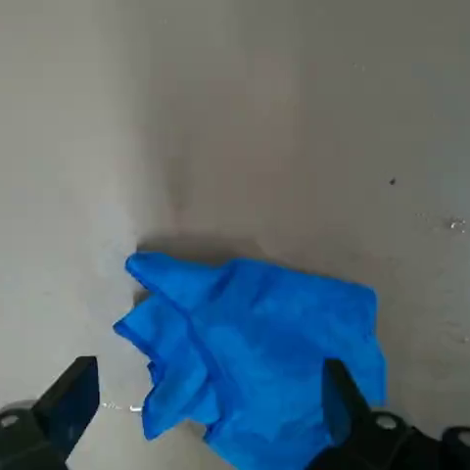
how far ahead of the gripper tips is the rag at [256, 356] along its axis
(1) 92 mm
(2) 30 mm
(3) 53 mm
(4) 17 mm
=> 3
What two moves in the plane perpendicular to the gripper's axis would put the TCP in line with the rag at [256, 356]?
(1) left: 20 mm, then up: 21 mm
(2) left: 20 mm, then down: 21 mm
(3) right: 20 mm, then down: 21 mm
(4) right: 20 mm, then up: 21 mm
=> 3
